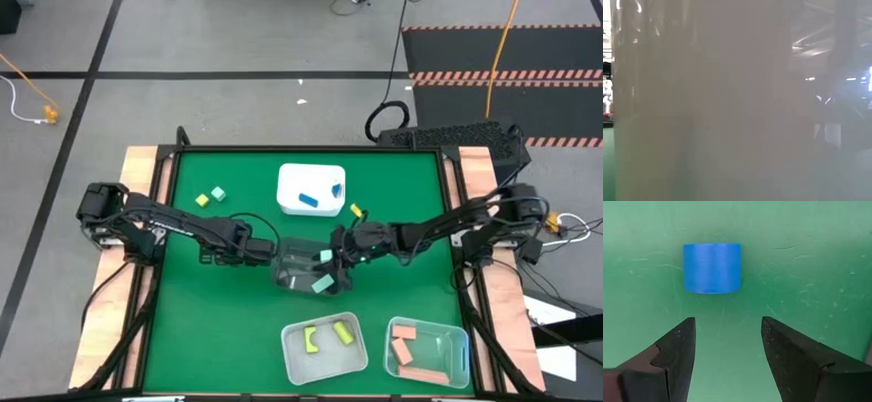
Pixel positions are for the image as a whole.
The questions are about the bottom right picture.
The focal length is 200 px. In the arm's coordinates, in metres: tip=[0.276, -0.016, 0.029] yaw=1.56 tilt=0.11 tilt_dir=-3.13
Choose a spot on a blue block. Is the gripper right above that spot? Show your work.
Blue block: pixel (711, 268)
Where the gripper would land: (723, 308)
Error right in the image ≈ -0.007 m
Error up in the image ≈ 0.031 m
Image right, in the arm's axes = (cos(yaw), sin(yaw)) = (cos(1.56), sin(1.56)) = (0.011, 1.000)
Image up, in the arm's axes = (-sin(yaw), cos(yaw)) = (-1.000, 0.011)
Move = error right × image right + error up × image up = -0.007 × (0.011, 1.000) + 0.031 × (-1.000, 0.011) = (-0.031, -0.007) m
New position = tip + move = (0.276, -0.016) + (-0.031, -0.007) = (0.245, -0.023) m
Distance to move = √((-0.031)² + (-0.007)²) = 0.032 m
Lined up (within 0.02 m)? 0.032 ≥ 0.02, so no
